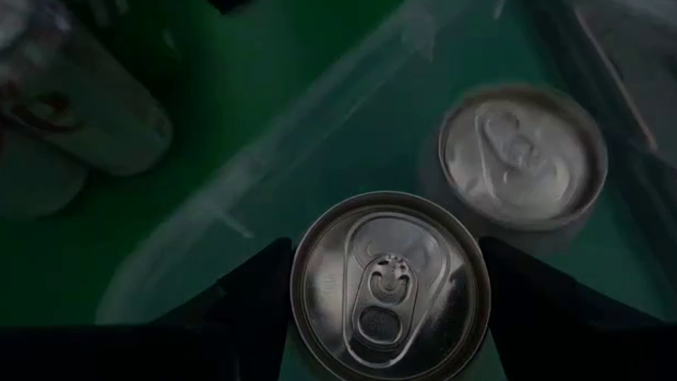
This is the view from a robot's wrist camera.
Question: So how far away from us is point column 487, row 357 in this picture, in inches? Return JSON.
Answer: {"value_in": 8.1}

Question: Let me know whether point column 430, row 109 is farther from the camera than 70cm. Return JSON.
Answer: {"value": false}

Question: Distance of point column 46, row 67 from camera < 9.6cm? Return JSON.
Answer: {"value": false}

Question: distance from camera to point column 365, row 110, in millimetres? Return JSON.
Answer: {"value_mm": 276}

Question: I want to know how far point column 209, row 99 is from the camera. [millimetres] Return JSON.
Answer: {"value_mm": 292}

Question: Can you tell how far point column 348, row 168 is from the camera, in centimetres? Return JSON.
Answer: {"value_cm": 25.9}

